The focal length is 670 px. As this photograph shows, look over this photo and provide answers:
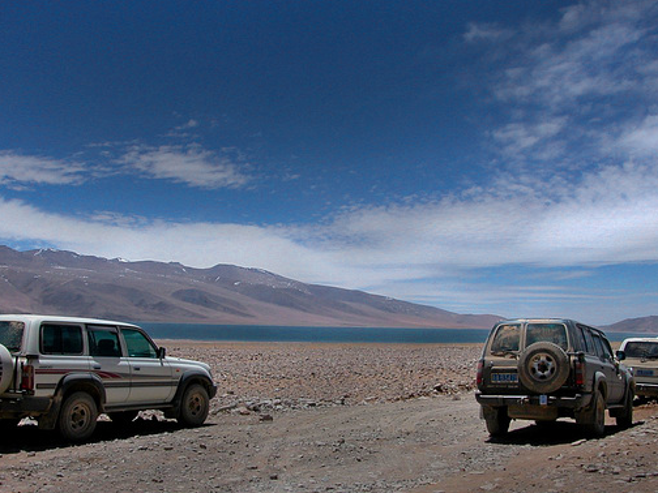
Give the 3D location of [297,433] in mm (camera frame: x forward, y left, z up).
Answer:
(13047, 612, -3626)

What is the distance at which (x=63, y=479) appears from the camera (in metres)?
9.10

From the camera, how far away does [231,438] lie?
12.3 metres

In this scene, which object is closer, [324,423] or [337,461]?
[337,461]

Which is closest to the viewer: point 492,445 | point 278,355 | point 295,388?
point 492,445

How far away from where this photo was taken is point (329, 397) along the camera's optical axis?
2070 cm

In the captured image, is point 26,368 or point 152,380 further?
point 152,380

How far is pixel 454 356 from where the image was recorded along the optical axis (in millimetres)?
54829

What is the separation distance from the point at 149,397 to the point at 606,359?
360 inches

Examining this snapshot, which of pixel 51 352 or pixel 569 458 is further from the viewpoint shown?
pixel 51 352

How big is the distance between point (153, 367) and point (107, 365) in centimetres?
114

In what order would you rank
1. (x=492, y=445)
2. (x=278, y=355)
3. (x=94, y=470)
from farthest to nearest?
(x=278, y=355), (x=492, y=445), (x=94, y=470)

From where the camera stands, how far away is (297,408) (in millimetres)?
17596

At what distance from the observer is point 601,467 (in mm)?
9025

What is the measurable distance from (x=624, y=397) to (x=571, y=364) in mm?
3191

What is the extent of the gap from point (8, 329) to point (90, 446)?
2432mm

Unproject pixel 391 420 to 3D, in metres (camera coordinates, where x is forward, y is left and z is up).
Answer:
(14.95, -1.39, -3.89)

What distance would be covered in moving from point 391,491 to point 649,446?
16.3 feet

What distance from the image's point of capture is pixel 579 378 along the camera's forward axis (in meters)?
11.5

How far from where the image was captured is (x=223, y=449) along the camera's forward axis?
11275 mm

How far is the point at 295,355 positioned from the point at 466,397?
30525 millimetres

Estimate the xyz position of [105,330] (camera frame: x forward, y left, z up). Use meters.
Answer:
(12.83, 4.22, -1.59)

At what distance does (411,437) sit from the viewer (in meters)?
12.5
